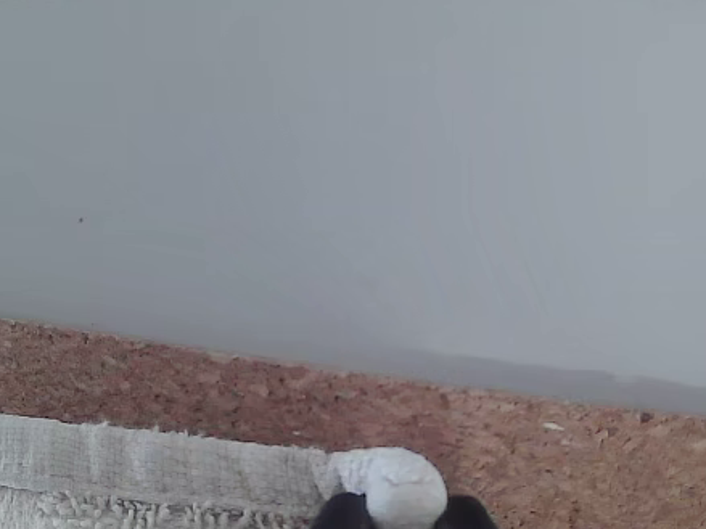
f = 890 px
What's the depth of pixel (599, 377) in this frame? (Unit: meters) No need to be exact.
It's roughly 0.11 m from the lens.
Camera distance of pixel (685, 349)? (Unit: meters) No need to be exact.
Looks like 0.10 m.
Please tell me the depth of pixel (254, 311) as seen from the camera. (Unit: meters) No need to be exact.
I'd estimate 0.12 m.
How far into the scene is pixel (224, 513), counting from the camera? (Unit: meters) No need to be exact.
0.11 m or so.
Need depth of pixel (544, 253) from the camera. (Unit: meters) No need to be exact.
0.11 m from the camera.
